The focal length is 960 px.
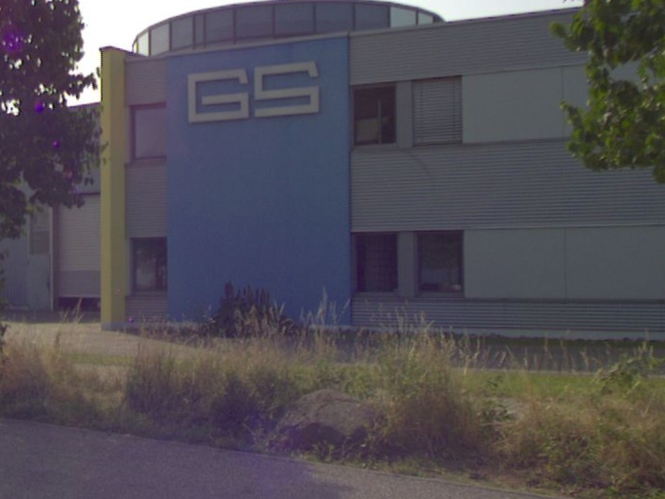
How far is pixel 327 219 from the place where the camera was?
23.0m

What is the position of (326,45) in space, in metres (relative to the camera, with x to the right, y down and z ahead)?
(-0.19, -4.61, 23.05)

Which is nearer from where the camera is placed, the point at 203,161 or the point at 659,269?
the point at 659,269

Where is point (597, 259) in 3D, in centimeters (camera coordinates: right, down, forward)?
(528, 19, 2189)

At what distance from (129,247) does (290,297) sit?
14.4 ft

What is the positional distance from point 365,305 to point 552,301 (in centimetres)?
386

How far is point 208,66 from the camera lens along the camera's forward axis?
23.6 meters

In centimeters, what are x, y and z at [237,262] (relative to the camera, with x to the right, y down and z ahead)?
(-228, 29, 2341)

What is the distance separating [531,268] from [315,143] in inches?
212

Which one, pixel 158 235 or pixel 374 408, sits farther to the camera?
pixel 158 235

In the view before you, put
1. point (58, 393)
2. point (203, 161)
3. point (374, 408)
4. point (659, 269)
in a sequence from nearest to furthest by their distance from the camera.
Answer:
point (374, 408) < point (58, 393) < point (659, 269) < point (203, 161)

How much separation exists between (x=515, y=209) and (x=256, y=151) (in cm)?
590

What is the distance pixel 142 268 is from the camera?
2485 cm

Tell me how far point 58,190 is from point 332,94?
43.1ft

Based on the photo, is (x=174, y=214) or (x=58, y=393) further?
(x=174, y=214)

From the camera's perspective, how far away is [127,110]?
24.2 m

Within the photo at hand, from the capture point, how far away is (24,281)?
3712 centimetres

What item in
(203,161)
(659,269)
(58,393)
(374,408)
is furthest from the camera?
(203,161)

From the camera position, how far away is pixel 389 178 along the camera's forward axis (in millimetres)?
22790

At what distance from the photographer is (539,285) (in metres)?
22.1

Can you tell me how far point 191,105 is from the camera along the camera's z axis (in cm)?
2367

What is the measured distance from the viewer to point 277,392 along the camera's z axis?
8.74 m

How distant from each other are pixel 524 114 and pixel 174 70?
814cm
